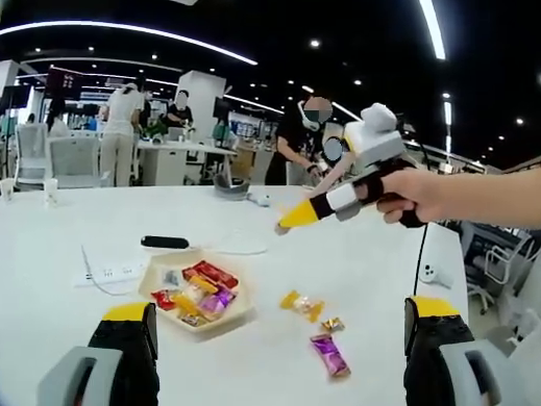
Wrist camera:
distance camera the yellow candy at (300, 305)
37.1 centimeters
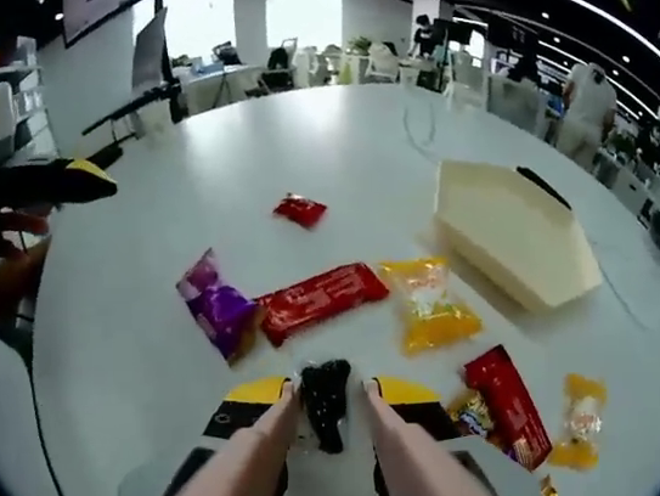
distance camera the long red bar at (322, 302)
15.5 centimeters
